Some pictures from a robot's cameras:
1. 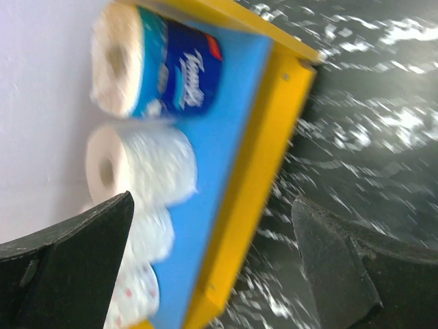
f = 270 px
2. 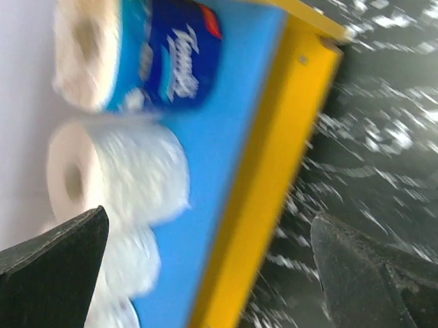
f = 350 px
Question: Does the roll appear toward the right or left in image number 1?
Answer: left

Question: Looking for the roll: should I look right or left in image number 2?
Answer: left

